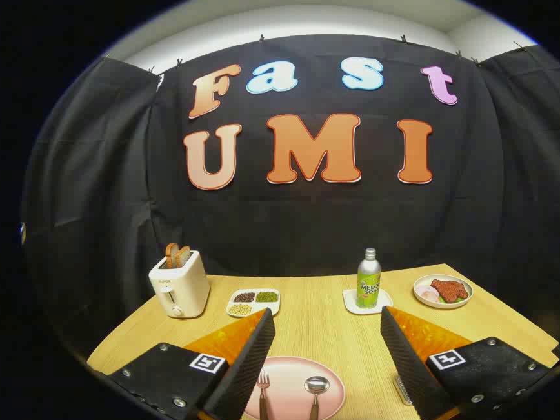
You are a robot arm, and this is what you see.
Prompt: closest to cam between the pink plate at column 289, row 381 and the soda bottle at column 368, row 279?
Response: The pink plate

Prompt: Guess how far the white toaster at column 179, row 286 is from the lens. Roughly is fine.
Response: Approximately 0.47 m

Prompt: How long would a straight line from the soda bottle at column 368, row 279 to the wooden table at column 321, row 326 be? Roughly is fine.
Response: Approximately 0.18 m

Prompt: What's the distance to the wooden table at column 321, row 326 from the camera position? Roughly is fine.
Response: Approximately 0.44 m

